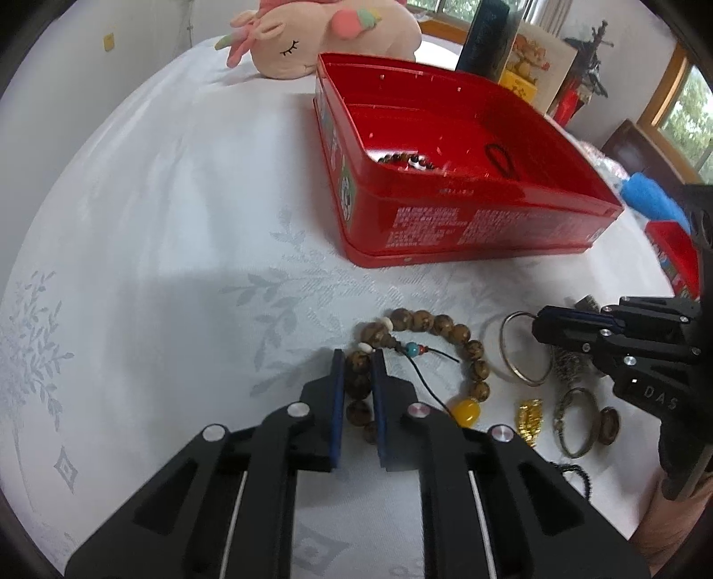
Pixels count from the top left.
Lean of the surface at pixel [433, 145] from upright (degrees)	89
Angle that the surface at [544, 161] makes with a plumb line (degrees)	6
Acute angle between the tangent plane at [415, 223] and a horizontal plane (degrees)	90
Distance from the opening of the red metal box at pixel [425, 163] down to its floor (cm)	6.6
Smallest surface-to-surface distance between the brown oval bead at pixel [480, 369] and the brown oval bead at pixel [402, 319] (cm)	3.8
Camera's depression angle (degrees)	61
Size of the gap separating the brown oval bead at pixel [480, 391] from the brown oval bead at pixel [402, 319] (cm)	4.4
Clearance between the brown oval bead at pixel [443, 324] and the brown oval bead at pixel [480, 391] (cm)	2.9
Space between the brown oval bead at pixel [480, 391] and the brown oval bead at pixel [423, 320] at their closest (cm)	3.7
